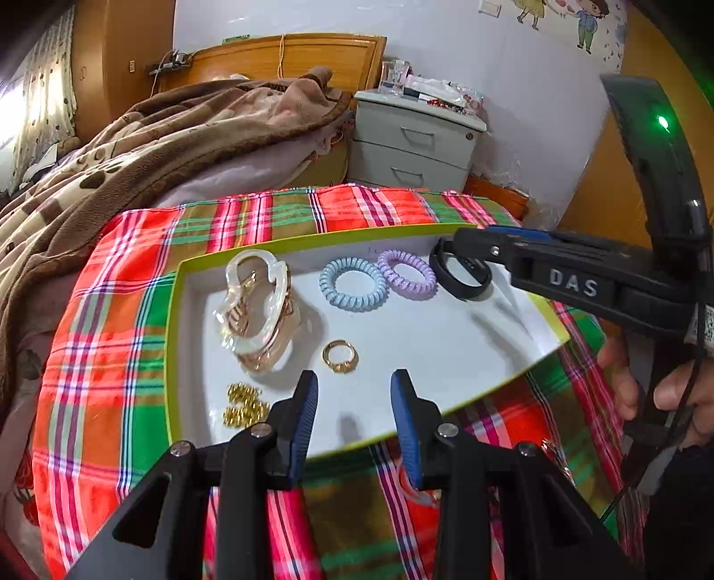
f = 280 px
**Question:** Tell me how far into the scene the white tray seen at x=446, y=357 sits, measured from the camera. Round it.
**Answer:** About 19 centimeters.

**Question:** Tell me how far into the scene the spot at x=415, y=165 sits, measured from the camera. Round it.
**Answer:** About 77 centimeters.

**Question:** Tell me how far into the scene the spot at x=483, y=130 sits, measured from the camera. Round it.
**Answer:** About 61 centimeters.

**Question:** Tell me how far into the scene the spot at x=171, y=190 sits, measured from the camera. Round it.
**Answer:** About 35 centimeters.

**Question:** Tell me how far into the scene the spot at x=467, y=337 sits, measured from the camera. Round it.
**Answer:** About 20 centimeters.

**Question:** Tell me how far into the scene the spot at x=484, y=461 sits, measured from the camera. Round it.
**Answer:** About 7 centimeters.

